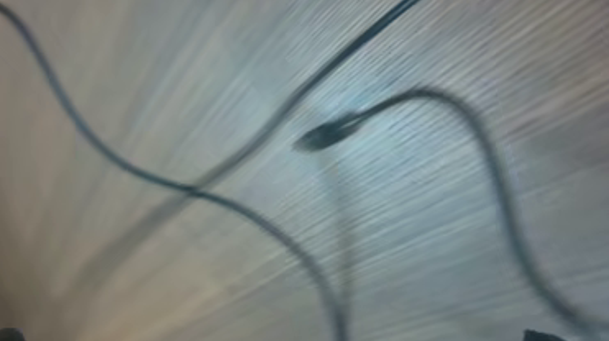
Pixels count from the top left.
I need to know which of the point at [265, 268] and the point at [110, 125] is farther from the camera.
point at [110, 125]

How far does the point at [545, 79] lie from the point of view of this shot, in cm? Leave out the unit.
20.3

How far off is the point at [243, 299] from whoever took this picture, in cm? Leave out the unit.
38.1

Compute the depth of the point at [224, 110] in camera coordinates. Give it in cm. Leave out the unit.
32.6

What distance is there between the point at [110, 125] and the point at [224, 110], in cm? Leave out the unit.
14.3

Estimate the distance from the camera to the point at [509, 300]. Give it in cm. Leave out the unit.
24.5

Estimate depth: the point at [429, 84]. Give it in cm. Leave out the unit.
23.4

